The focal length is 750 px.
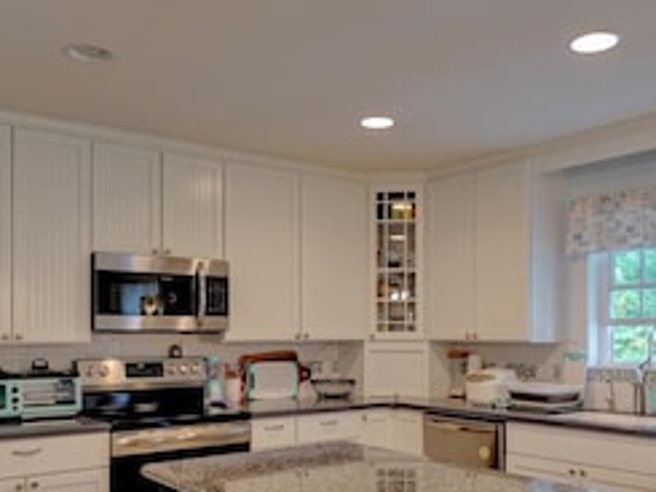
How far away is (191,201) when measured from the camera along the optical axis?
426cm

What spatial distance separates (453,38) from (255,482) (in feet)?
5.57

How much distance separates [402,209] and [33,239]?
230 centimetres

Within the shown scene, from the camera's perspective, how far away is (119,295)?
12.8 ft

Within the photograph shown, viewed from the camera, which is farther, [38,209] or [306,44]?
[38,209]

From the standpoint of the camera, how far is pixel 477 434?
13.0ft

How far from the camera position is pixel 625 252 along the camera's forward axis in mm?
4299

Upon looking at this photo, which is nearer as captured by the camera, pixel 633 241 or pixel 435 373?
pixel 633 241

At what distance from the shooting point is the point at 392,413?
448 cm

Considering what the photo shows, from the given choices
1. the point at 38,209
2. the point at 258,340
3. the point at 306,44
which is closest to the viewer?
the point at 306,44

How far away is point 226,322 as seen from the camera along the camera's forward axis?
13.9 feet

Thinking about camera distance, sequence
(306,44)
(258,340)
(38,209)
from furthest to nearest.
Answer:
(258,340) → (38,209) → (306,44)

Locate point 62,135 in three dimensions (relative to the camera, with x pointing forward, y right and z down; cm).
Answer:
(387, -132, -53)

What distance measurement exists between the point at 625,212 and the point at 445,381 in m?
1.58

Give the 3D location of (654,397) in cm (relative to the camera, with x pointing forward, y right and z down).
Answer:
(387, 174, 82)

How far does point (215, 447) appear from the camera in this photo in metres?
3.77

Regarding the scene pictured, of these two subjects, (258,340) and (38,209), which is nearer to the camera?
(38,209)

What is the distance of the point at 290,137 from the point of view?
13.6ft

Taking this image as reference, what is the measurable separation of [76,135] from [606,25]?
257 cm

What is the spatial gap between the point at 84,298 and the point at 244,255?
3.19 ft

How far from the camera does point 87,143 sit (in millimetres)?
3939

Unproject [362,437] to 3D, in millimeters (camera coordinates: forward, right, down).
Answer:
(4391, 213, 1167)

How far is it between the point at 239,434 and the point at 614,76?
8.11ft
